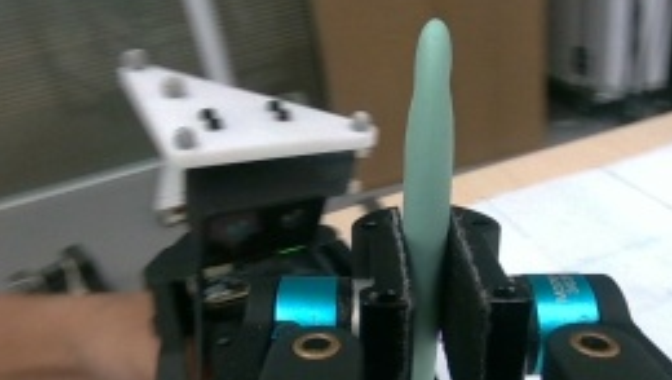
[request] Which object, pixel x=430, y=316 or pixel x=559, y=47, has more distance to the camera?
[reply] Pixel x=559, y=47.
[request] How far does the camera sit from pixel x=115, y=29? (in centimetres) Write numbers in words.
[reply] Two hundred forty centimetres.
[request] Tell me how far into the scene pixel x=262, y=104 sits, measured from the camera. (in centimetres) Write numbers in words.
[reply] Nineteen centimetres.
